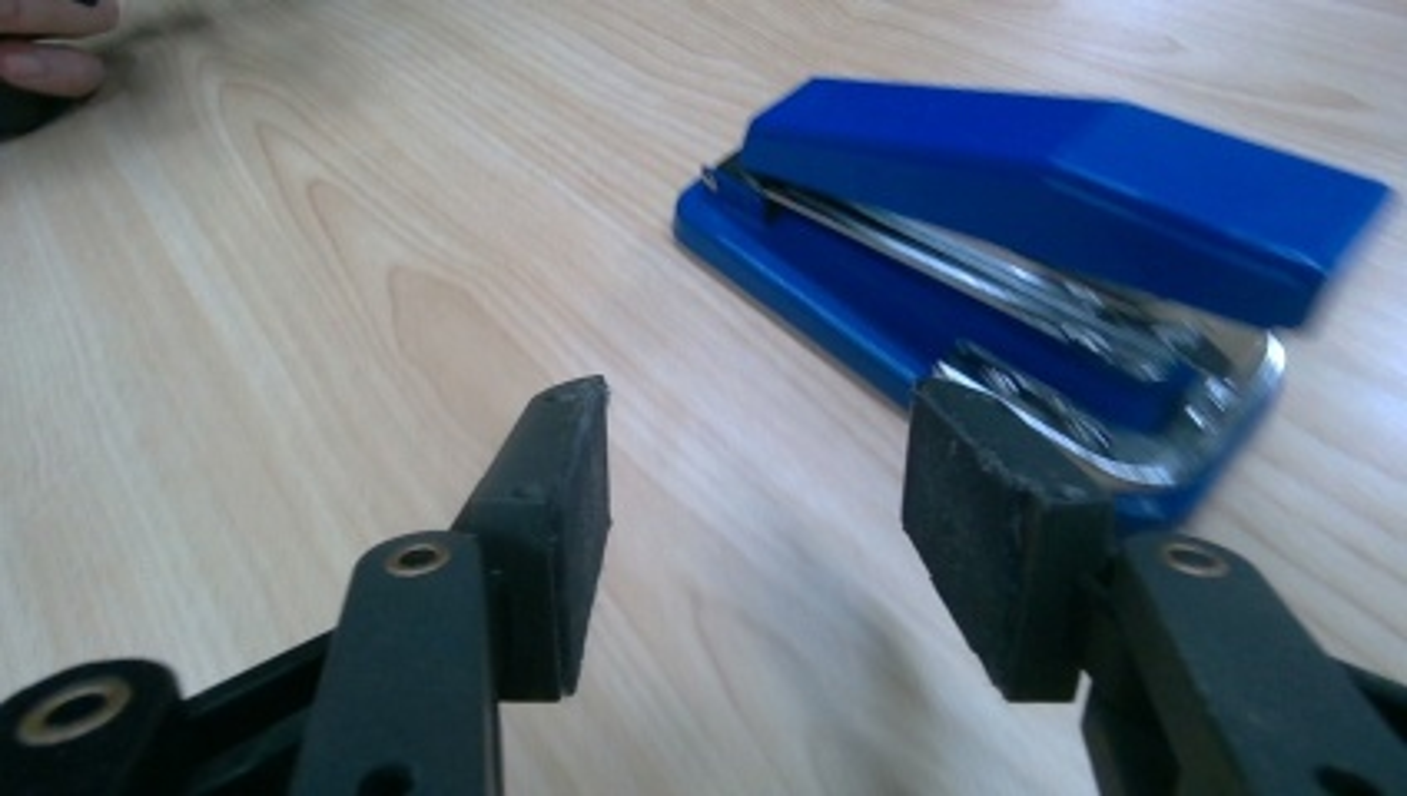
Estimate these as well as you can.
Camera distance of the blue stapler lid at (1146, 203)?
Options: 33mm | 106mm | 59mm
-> 106mm
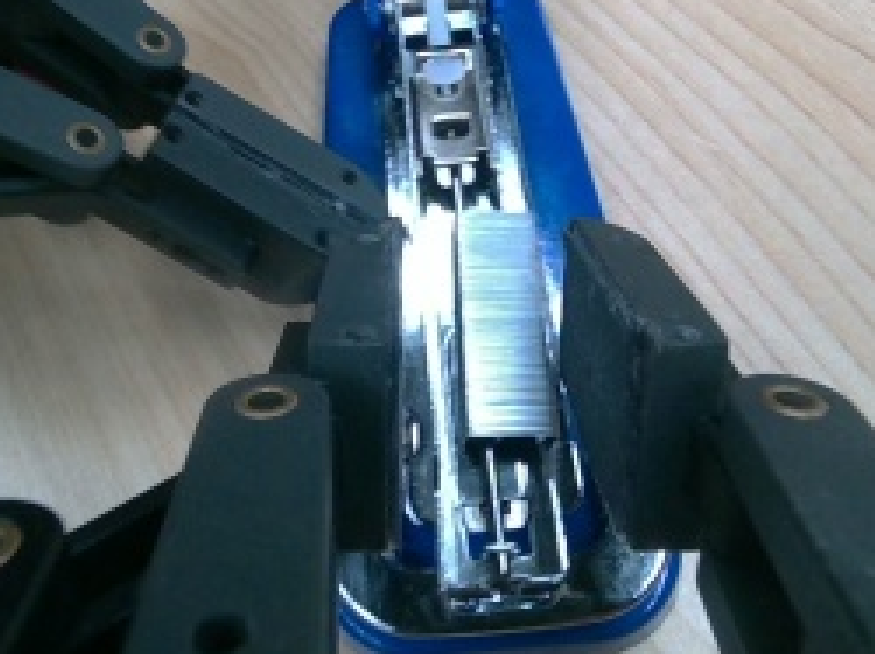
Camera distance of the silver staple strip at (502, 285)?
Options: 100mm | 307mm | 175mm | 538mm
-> 100mm
